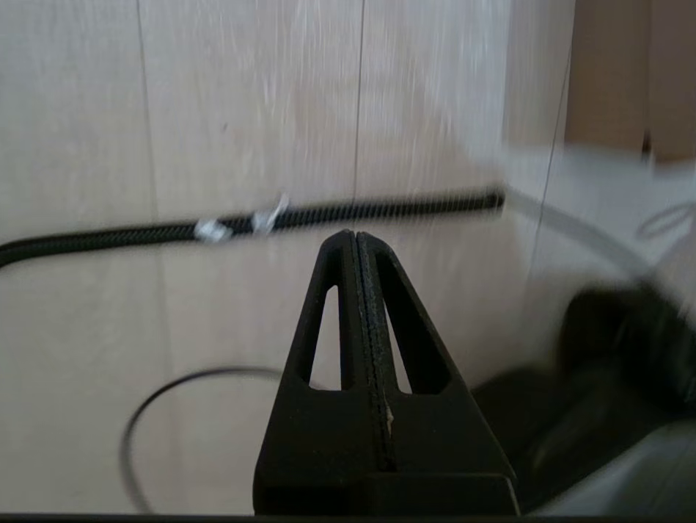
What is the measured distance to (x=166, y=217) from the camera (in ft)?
1.555

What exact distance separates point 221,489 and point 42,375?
0.847ft

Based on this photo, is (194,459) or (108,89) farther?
(194,459)

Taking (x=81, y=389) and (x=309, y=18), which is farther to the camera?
(x=81, y=389)

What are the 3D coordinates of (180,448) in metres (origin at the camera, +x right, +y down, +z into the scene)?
(-0.207, 0.229, 0.564)

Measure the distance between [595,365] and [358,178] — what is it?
0.308 metres

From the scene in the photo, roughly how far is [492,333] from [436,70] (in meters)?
0.287

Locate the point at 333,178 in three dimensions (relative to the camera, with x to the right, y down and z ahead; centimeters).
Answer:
(-1.6, -8.3, 47.7)

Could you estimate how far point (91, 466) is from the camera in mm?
564

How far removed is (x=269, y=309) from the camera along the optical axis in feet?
1.697

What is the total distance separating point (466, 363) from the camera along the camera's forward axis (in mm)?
562

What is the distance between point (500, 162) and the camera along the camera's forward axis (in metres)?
0.486

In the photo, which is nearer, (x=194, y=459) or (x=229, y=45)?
(x=229, y=45)

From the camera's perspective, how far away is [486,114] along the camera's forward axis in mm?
469

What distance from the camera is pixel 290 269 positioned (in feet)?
1.654

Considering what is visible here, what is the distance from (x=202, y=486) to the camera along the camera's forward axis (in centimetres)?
58.6

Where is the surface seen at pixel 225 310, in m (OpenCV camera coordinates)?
(-0.136, 0.053, 0.513)

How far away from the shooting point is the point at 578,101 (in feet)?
1.548

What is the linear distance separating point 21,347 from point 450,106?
1.731ft

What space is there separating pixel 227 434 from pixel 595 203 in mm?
485

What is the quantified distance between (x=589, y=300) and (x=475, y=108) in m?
0.240
